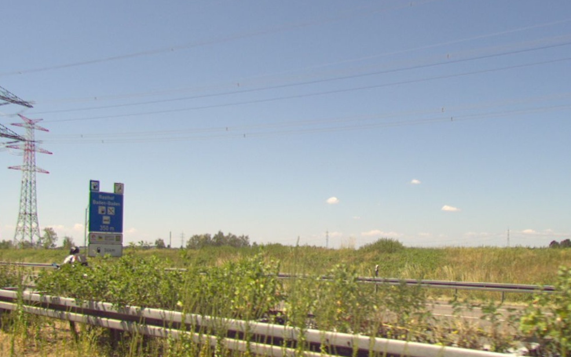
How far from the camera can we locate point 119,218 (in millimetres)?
48621

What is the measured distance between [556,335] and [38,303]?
7.17 m

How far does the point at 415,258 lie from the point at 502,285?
7996 millimetres

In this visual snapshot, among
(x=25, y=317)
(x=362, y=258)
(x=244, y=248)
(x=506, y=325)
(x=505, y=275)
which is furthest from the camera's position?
(x=244, y=248)

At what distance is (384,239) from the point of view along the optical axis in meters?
32.4

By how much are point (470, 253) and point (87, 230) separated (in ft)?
100

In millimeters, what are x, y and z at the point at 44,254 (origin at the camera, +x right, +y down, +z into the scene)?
(-24780, 7658, 59806)

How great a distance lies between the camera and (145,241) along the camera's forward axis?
26.5 ft

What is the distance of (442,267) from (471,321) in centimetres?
2478

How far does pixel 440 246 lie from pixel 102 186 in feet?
93.4

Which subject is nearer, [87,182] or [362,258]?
[362,258]

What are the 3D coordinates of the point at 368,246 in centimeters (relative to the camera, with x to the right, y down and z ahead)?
(473, 380, 3269)

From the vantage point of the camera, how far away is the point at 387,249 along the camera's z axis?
31.9 meters

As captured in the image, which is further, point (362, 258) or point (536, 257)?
point (362, 258)

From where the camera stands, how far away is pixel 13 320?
1131 cm

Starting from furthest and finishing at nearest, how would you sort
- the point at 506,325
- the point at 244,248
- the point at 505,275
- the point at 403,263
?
the point at 244,248 > the point at 403,263 > the point at 505,275 > the point at 506,325

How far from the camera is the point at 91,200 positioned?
155ft

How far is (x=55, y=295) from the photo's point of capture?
7873 millimetres

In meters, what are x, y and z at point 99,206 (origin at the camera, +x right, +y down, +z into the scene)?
(-15.06, 2.26, 47.52)

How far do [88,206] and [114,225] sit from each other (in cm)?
294

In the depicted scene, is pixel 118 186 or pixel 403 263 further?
pixel 118 186

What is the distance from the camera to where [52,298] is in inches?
315

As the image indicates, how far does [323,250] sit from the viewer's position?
35540 mm
